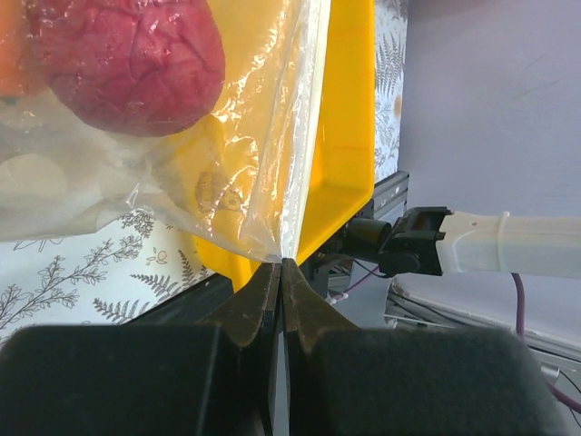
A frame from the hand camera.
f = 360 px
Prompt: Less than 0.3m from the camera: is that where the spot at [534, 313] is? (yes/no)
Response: no

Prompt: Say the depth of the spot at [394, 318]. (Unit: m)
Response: 0.827m

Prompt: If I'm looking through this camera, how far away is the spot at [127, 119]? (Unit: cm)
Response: 15.1cm

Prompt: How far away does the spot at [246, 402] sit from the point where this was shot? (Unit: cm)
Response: 5.4cm

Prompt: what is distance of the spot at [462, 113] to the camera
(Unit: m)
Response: 0.642m

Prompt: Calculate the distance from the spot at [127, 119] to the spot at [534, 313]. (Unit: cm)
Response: 80.2cm

